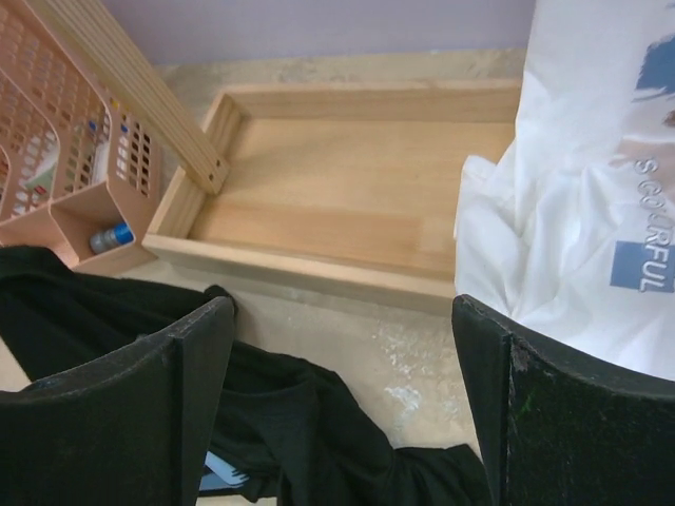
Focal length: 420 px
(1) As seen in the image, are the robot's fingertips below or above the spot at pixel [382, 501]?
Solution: above
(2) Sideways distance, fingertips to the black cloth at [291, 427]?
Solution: left: 34mm
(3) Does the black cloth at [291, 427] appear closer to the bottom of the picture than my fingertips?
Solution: yes
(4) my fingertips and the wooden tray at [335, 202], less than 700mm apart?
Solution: yes
